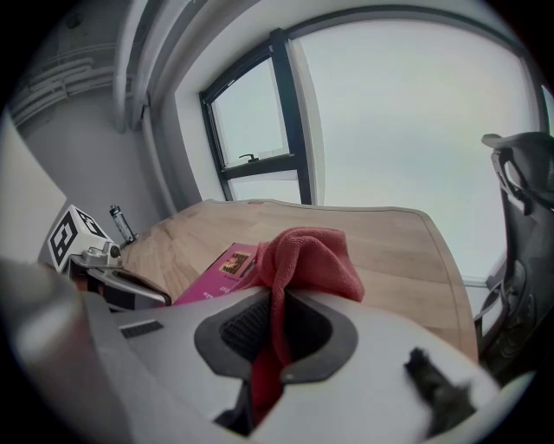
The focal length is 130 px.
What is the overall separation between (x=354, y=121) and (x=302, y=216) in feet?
2.083

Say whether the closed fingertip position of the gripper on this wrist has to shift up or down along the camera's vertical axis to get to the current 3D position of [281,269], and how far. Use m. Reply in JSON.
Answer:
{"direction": "up", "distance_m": 0.018}

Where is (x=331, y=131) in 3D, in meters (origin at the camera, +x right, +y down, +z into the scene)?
(0.310, -0.525, 0.643)

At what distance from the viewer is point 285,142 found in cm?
83.5

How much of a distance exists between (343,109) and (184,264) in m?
0.981

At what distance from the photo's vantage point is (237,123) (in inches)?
37.67

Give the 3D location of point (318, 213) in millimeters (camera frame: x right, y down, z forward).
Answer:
(127, -25, 410)

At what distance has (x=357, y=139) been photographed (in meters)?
0.585

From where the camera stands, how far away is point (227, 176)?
1.292 meters

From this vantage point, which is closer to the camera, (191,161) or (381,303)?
(381,303)

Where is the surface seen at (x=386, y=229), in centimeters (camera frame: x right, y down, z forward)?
(26.3, 1.9, 26.6)

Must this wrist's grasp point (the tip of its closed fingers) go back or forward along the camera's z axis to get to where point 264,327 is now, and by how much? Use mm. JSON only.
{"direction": "back", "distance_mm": 27}

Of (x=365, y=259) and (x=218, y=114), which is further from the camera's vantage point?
(x=218, y=114)

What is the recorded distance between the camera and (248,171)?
3.615ft

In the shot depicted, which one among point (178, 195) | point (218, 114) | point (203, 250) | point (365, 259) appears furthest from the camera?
point (178, 195)

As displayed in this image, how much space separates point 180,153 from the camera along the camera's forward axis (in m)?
1.045

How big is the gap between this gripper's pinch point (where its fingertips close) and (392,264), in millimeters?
219

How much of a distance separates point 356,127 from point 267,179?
2.450 ft

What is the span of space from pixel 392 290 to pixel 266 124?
1.108 metres

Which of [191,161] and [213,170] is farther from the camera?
[213,170]

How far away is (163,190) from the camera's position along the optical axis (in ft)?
4.237

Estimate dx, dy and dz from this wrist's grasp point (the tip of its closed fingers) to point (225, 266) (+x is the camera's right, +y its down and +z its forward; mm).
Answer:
(-64, 7, 57)

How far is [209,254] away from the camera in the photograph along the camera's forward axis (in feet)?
1.044

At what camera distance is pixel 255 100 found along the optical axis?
76.4cm

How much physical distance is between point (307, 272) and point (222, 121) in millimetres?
1490

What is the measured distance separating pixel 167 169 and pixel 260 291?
6.813 ft

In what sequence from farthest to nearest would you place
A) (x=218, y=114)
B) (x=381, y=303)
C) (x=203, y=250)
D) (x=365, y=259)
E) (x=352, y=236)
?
(x=218, y=114)
(x=203, y=250)
(x=352, y=236)
(x=365, y=259)
(x=381, y=303)
